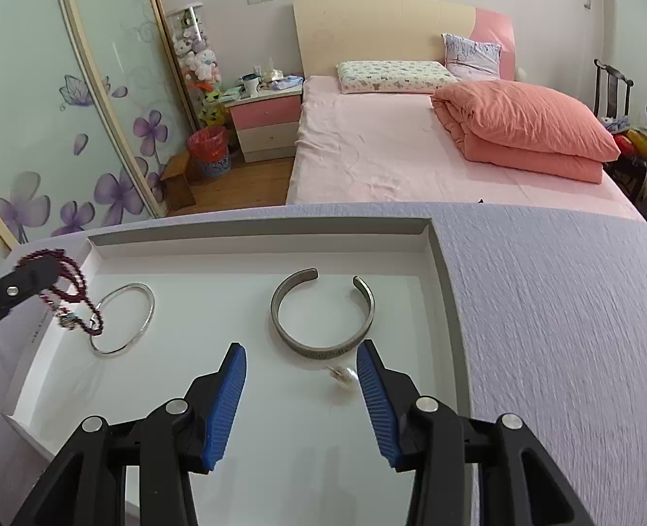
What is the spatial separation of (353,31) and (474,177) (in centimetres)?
134.1

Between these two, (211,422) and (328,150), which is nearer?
(211,422)

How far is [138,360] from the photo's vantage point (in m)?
0.177

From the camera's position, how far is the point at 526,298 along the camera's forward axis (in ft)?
0.608

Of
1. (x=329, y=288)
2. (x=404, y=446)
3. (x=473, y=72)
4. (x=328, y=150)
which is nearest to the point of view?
(x=404, y=446)

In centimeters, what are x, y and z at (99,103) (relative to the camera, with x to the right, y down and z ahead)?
(-104.4, -78.5, 95.9)

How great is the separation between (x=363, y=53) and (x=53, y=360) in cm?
201.3

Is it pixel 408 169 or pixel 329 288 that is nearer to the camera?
pixel 329 288

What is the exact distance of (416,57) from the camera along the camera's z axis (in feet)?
4.930

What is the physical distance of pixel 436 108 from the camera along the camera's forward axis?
111.9 centimetres

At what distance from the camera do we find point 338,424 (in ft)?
0.473

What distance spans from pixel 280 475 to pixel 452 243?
208mm

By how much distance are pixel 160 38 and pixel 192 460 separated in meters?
2.244

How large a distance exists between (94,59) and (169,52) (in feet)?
2.519

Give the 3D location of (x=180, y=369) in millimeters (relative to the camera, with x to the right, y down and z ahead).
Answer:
(-94, 71, 172)

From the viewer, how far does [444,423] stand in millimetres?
67

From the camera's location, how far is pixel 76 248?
0.284m

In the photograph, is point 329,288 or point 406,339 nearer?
point 406,339

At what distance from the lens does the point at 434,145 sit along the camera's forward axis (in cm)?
95.5

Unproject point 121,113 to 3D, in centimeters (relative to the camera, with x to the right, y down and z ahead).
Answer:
(-102.1, -79.2, 113.0)

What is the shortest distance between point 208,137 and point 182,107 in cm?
37.1

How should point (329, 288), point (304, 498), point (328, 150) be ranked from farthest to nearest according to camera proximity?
point (328, 150), point (329, 288), point (304, 498)

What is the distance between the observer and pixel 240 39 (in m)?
1.485
